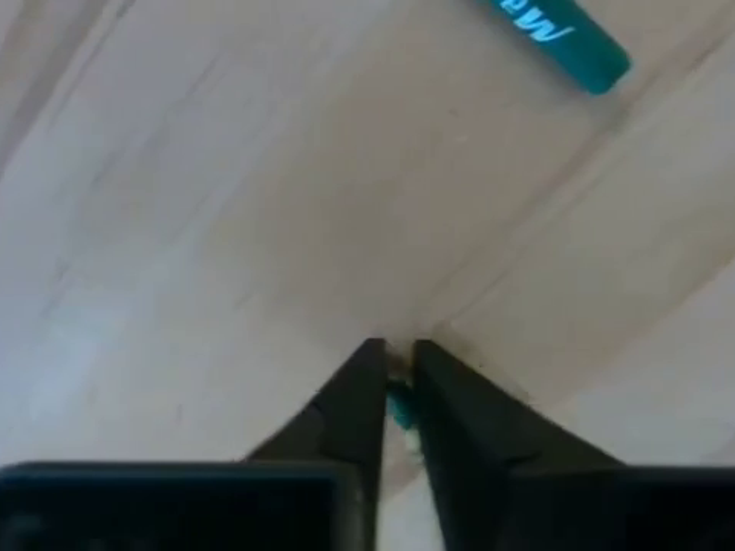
In this picture, how far from the camera is the teal marker @ (558, 35)?
8.0 centimetres
Okay, how far behind the surface at (37, 92) does the surface at (146, 409) sit?
2.5 centimetres
Tell me the distance from the viewpoint to the desk @ (173, 230).
9.3 centimetres
Say how far the teal marker @ (558, 35) is from the desk @ (173, 230).
7.5 centimetres
